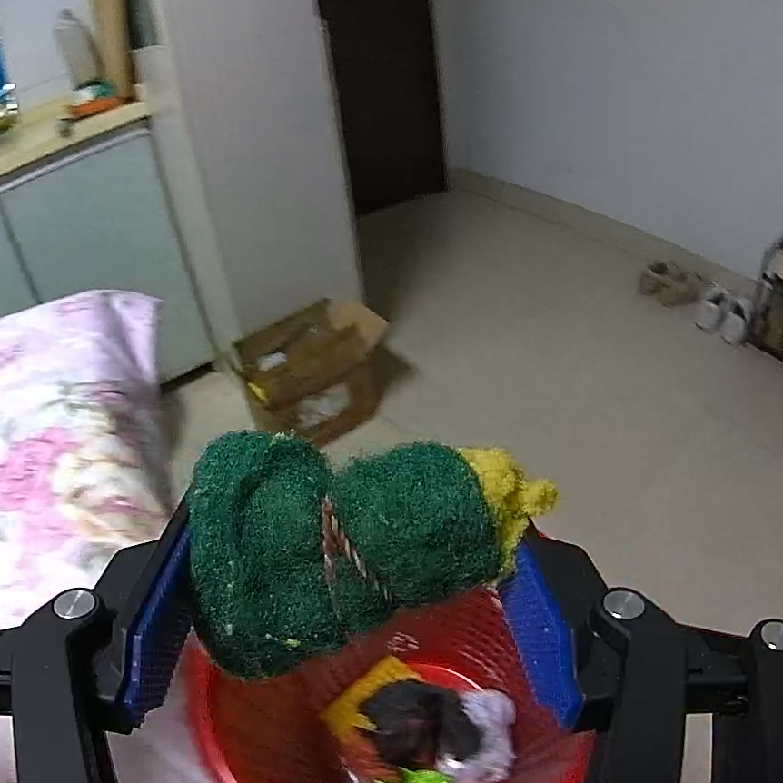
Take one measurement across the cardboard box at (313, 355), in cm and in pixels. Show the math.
Real size ≈ 29.1 cm
Edges: (293, 314), (349, 429)
Apparent size = sqrt((349 - 293)^2 + (429 - 314)^2) = 128 px
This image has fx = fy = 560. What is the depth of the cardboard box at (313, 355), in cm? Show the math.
Depth = focal length * real size / apparent size = 560 * 29.1 / 128 = 127.3 cm
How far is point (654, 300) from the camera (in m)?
1.56
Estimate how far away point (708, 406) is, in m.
1.18
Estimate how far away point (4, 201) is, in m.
1.02
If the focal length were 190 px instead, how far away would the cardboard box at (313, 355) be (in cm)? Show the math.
Depth = focal length * real size / apparent size = 190 * 29.1 / 128 = 43.2 cm
